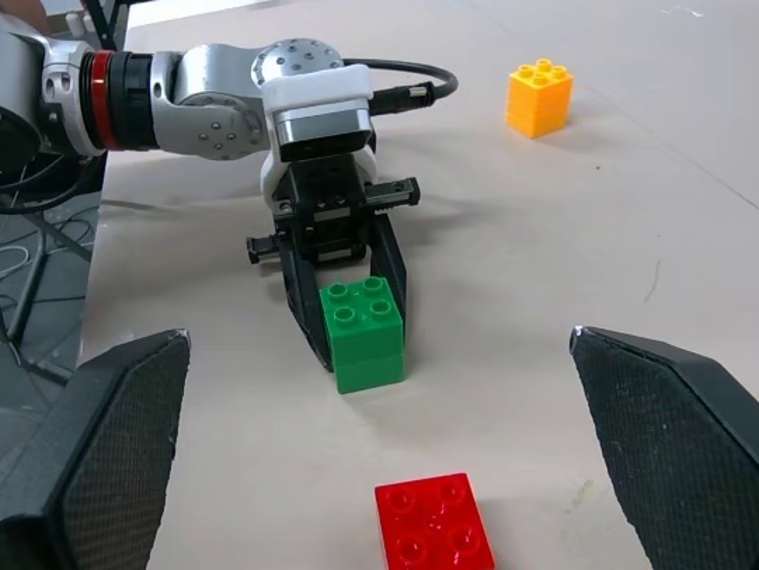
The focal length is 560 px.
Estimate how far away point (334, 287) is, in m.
0.245
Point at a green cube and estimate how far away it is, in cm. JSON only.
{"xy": [364, 333], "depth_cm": 23.1}
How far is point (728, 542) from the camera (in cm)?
6.3
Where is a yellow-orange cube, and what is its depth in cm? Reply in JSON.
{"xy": [542, 97], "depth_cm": 37.4}
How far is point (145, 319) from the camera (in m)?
0.304
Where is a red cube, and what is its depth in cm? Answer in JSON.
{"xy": [434, 546], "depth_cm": 16.9}
